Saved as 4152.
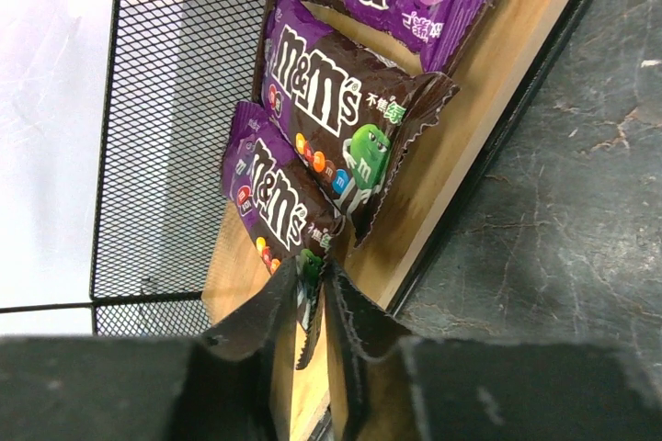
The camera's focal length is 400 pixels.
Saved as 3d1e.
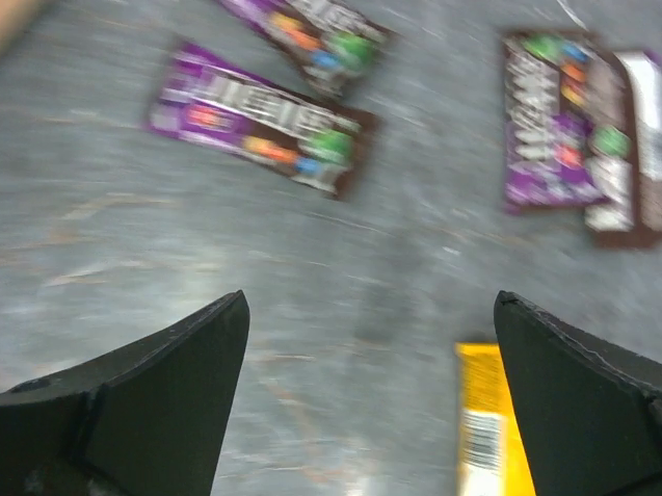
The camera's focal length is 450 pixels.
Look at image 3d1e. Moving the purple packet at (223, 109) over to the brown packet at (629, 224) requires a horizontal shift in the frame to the right.
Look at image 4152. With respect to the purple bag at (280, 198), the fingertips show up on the right side of the frame.
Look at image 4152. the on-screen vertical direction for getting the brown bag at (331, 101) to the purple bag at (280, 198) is down
